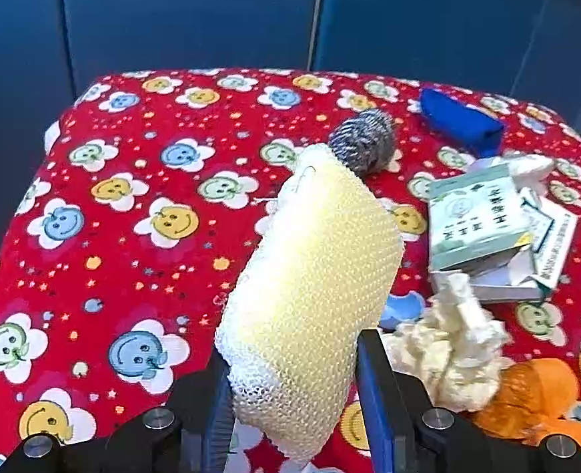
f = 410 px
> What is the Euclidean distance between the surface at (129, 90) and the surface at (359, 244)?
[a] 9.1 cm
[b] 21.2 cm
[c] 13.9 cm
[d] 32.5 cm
[d]
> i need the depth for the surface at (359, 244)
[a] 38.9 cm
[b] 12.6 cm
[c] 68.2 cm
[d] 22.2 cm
[b]
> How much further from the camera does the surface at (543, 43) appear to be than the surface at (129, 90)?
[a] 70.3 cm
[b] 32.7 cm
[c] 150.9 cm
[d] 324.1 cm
[b]
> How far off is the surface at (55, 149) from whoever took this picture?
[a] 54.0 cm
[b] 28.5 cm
[b]
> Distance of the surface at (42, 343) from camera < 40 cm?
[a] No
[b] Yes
[b]
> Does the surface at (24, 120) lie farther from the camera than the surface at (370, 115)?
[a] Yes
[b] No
[a]
